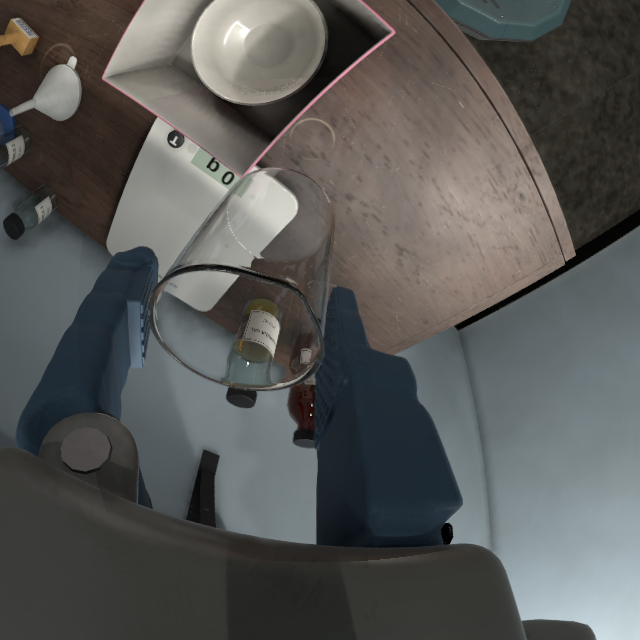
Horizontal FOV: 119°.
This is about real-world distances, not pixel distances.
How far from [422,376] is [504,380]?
1.728 ft

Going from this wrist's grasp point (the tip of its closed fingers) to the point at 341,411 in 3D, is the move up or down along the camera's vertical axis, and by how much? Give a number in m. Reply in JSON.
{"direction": "down", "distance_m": 0.026}

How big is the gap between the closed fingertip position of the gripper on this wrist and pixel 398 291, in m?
0.243

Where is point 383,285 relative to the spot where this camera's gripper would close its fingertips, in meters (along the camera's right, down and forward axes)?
(0.075, -0.039, 0.217)

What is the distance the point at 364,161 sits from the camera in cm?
25.5

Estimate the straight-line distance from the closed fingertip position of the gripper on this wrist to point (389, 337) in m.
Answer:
0.303

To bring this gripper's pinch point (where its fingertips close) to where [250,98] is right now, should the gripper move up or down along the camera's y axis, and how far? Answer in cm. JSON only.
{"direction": "up", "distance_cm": 16.2}

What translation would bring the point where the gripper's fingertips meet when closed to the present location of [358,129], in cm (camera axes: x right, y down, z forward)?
(3.2, -16.4, 8.8)

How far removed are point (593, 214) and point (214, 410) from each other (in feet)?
5.265

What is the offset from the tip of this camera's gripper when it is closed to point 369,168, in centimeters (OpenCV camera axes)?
(4.5, -13.8, 11.5)

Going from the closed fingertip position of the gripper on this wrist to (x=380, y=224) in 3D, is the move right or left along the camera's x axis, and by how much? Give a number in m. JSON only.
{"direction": "right", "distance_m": 0.061}

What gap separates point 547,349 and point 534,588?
3.059 ft

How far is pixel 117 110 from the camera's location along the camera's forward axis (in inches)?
8.43

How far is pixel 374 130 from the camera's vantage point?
232 mm

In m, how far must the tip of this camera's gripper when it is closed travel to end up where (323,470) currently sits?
0.079

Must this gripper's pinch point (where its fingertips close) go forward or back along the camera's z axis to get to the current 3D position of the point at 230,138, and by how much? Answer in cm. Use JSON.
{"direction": "forward", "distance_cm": 4.8}

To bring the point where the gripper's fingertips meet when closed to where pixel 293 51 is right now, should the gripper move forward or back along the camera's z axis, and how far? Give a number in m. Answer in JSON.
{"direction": "forward", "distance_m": 0.031}

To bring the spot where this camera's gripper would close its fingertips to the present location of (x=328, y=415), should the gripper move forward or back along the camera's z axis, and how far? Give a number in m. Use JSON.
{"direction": "back", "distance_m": 0.060}

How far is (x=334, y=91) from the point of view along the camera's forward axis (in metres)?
0.209

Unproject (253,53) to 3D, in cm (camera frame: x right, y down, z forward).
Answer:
(-5.3, -21.3, 17.8)
